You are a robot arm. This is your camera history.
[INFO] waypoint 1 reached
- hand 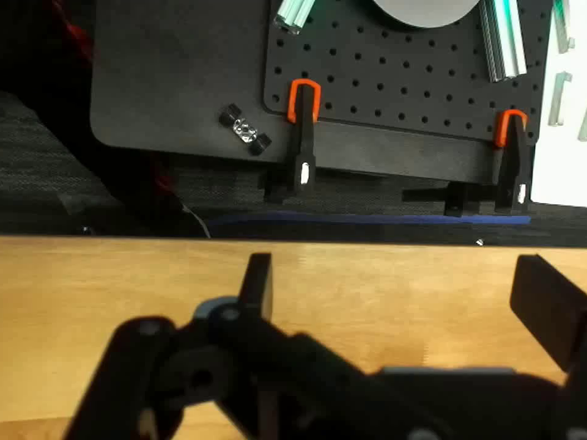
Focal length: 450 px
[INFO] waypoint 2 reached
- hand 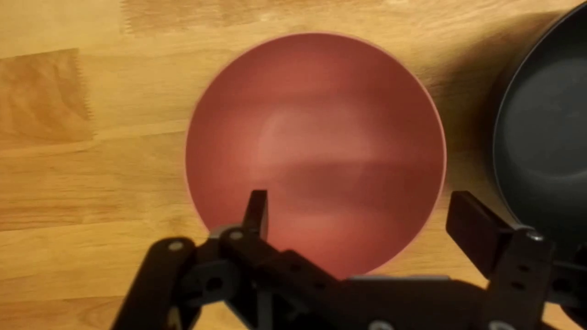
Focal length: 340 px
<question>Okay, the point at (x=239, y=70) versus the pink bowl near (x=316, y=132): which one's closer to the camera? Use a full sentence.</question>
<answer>Of the point at (x=239, y=70) and the pink bowl near (x=316, y=132), nearest the camera position is the point at (x=239, y=70).</answer>
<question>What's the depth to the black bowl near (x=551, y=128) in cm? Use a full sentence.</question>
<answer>Along the camera's viewing axis, the black bowl near (x=551, y=128) is 26.2 cm out.</answer>
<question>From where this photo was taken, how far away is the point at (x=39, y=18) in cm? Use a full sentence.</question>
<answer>The point at (x=39, y=18) appears at a camera distance of 27.7 cm.</answer>
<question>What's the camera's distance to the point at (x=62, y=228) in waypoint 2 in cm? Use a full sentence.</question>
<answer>The estimated depth of the point at (x=62, y=228) in waypoint 2 from the camera is 32.1 cm.</answer>
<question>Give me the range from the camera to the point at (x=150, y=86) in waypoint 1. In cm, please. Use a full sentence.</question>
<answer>The point at (x=150, y=86) in waypoint 1 is at a depth of 39.3 cm.</answer>
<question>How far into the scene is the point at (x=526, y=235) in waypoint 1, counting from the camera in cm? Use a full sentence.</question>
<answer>The point at (x=526, y=235) in waypoint 1 is at a depth of 137.0 cm.</answer>
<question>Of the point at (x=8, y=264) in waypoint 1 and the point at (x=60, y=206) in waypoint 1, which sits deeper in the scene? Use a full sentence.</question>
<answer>Of the pair the point at (x=8, y=264) in waypoint 1 and the point at (x=60, y=206) in waypoint 1, the one farther out is the point at (x=60, y=206) in waypoint 1.</answer>
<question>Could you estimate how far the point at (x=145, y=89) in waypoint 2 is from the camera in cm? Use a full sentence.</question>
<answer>The range from the camera to the point at (x=145, y=89) in waypoint 2 is 28.4 cm.</answer>
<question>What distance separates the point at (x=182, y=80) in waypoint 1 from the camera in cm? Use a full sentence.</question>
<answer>The z-distance from the camera to the point at (x=182, y=80) in waypoint 1 is 39.8 cm.</answer>
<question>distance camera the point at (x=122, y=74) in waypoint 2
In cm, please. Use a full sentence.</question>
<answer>The distance from the camera to the point at (x=122, y=74) in waypoint 2 is 28.2 cm.</answer>
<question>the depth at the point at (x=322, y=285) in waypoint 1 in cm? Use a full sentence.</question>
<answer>The point at (x=322, y=285) in waypoint 1 is at a depth of 41.7 cm.</answer>
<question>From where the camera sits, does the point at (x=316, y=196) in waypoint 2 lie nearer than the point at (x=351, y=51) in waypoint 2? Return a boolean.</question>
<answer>false</answer>
